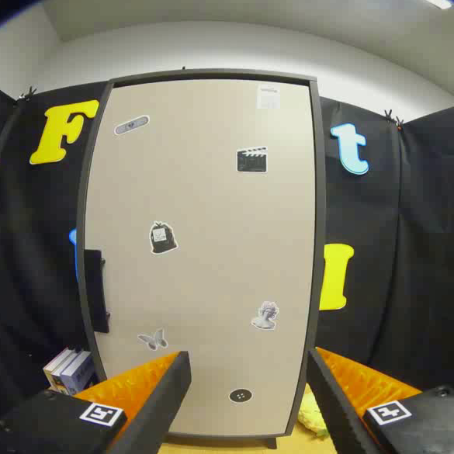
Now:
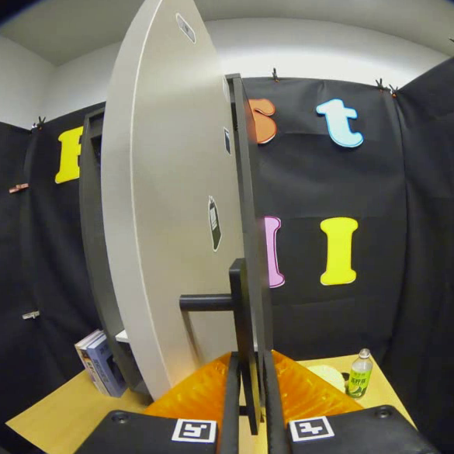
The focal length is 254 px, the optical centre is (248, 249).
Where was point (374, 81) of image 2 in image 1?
[383, 110]
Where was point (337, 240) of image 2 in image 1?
[334, 266]
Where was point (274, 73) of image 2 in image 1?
hidden
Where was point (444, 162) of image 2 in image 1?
[439, 200]
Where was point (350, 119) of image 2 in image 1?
[359, 146]
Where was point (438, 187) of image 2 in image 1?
[430, 222]
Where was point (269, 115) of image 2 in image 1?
hidden
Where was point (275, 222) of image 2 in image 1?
hidden
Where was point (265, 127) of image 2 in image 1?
hidden
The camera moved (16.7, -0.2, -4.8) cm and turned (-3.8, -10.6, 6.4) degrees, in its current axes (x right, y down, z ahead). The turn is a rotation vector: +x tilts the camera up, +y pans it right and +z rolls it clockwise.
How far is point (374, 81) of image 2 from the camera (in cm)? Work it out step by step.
Match in image 1: (383, 110)
Lens distortion: too large to triangulate
Depth by eye ≈ 87.6 cm
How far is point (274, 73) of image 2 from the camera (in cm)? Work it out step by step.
Match in image 1: hidden, so can't triangulate
Depth by eye ≈ 87.4 cm
